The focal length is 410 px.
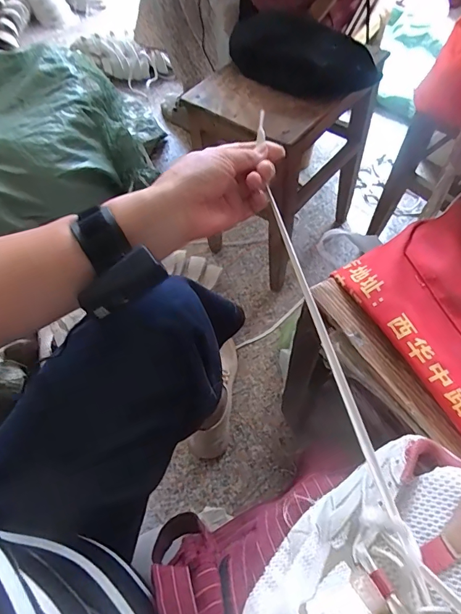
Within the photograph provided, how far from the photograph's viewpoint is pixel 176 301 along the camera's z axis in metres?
0.421

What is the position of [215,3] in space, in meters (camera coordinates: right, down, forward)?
(-0.036, -0.699, 0.924)

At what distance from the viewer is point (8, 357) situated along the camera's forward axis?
2.490 ft

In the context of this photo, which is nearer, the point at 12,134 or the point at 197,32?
the point at 12,134

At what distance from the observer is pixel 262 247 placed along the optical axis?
105.7cm

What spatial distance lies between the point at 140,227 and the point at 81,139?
724mm

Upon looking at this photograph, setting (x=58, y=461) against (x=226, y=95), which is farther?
(x=226, y=95)

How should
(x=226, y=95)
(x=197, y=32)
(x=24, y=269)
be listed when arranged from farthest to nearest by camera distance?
(x=197, y=32) > (x=226, y=95) > (x=24, y=269)

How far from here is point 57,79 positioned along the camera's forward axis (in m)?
0.956

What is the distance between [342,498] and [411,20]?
1.734 m

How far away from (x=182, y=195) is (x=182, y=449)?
60.4 centimetres

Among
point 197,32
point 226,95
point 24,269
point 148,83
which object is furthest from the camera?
point 148,83

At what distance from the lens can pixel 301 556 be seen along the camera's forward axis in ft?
1.074

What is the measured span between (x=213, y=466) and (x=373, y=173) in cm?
89.7

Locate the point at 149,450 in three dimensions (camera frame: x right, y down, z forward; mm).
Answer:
(-81, 142, 408)

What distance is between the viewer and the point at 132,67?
138.9 centimetres

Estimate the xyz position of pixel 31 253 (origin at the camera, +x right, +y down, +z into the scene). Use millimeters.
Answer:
(-162, -44, 328)

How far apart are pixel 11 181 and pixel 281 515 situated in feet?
2.784

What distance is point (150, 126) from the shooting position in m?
1.263

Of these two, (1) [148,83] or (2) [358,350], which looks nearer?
(2) [358,350]

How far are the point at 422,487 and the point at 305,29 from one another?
2.221ft

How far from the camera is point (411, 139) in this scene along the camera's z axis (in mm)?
758

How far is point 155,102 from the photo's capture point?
1.331 metres
